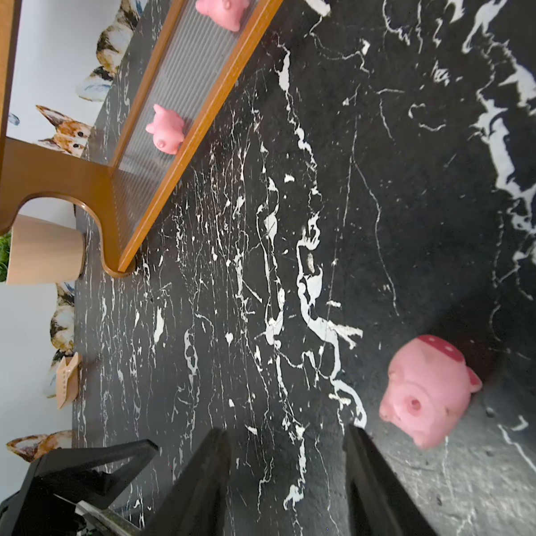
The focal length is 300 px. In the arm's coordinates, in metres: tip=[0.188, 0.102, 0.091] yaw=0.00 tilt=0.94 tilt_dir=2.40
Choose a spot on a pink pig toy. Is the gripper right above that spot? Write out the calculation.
Pink pig toy: pixel (432, 387)
Where the gripper would land: (378, 404)
Offset right in the picture ≈ 0.024 m
Offset up in the picture ≈ 0.011 m
Picture right, in the arm's axes = (cos(yaw), sin(yaw)) = (cos(0.00), sin(0.00)) = (1.000, 0.000)
Picture up, in the arm's axes = (-sin(yaw), cos(yaw)) = (0.000, 1.000)
Move = offset right × picture right + offset up × picture up = 0.024 × (1.000, 0.000) + 0.011 × (0.000, 1.000) = (0.024, 0.011) m
Goal = tip + move = (0.188, 0.102) + (0.024, 0.011) = (0.212, 0.113) m
Length of the move = √(0.024² + 0.011²) = 0.026 m
Lined up (within 0.02 m)? 0.026 ≥ 0.02, so no
